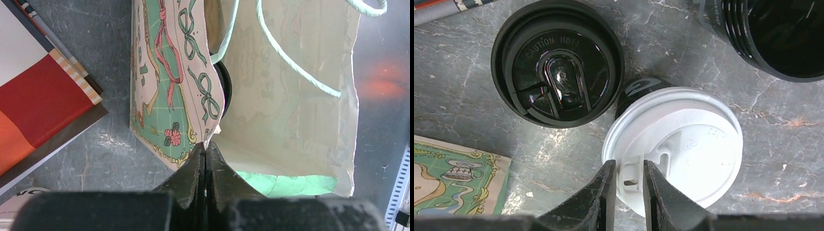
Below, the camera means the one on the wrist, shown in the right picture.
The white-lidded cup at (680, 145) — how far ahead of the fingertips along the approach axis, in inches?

0.5

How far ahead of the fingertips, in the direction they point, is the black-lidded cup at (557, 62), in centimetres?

6.3

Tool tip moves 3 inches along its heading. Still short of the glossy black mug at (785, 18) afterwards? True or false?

true

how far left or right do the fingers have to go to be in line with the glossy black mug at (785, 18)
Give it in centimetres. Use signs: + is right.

10.9

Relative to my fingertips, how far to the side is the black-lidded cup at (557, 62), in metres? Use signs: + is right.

-0.046

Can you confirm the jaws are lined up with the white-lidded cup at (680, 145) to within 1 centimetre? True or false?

false

